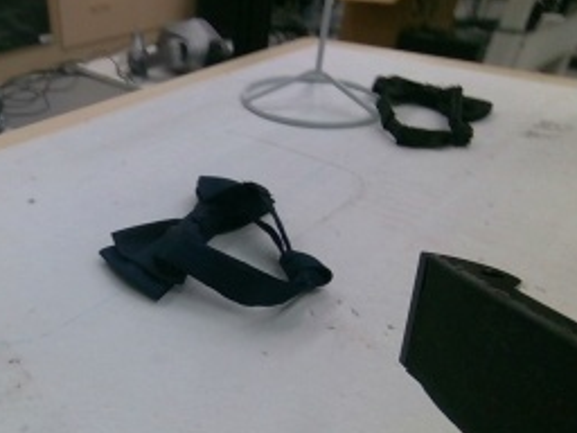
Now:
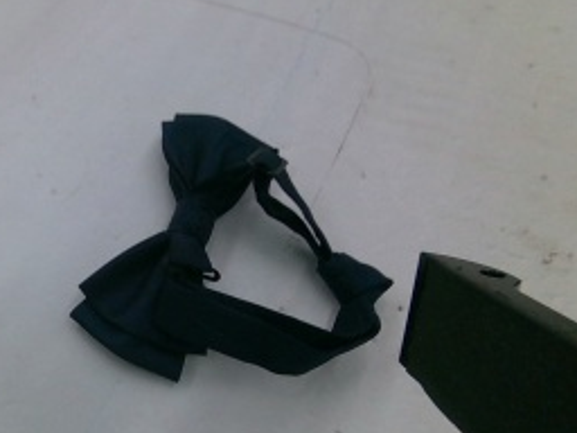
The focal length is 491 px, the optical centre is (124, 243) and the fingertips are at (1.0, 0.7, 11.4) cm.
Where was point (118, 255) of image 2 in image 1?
[143, 224]
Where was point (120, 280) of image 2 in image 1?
[140, 240]
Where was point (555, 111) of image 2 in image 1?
[503, 229]
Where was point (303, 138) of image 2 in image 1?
[299, 209]
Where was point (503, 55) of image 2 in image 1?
[471, 196]
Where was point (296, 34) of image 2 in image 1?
[316, 163]
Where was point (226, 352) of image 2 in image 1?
[199, 278]
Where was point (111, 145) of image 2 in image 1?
[164, 188]
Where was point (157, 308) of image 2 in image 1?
[159, 248]
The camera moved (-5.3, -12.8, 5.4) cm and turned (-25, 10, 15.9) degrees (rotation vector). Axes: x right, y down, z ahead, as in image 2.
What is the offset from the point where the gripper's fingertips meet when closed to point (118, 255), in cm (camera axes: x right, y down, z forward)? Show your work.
Match in image 1: (143, 224)
Lens distortion: small
Without the rotation = (143, 224) rotated by (25, -10, -15.9) degrees = (14, -1)
Parallax in y = -1 - 255 = -256 px
Pixels from centre = -1 - 243 = -244 px
Depth = (focal length * move down - pixels from centre * move ahead) / parallax = (491 * (-12.8) - (-244) * 5.4) / (-256) = (-6284.8 - (-1317.6)) / (-256) = -4967.2 / (-256) = 19.4 cm
Right of the camera = (x - centre x) * depth / focal length = (118 - 124) * 19.4 / 491 = -0.2 cm
Down from the camera = (y - centre y) * depth / focal length = (255 - 243) * 19.4 / 491 = 0.5 cm
From the fingertips = (right, down, depth) - fingertips = (-0.2, 0.5, 19.4) - (1.0, 0.7, 11.4) = (-1.2, -0.2, 8.0) cm
Between the fingers? no
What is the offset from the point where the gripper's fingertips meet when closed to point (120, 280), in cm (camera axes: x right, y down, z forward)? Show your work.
Match in image 1: (140, 240)
Lens distortion: small
Without the rotation = (140, 240) rotated by (25, -10, -15.9) degrees = (16, 20)
Parallax in y = 20 - 280 = -260 px
Pixels from centre = 20 - 243 = -223 px
Depth = (focal length * move down - pixels from centre * move ahead) / parallax = (491 * (-12.8) - (-223) * 5.4) / (-260) = (-6284.8 - (-1204.2)) / (-260) = -5080.6 / (-260) = 19.5 cm
Right of the camera = (x - centre x) * depth / focal length = (120 - 124) * 19.5 / 491 = -0.2 cm
Down from the camera = (y - centre y) * depth / focal length = (280 - 243) * 19.5 / 491 = 1.5 cm
From the fingertips = (right, down, depth) - fingertips = (-0.2, 1.5, 19.5) - (1.0, 0.7, 11.4) = (-1.2, 0.8, 8.1) cm
Between the fingers? no
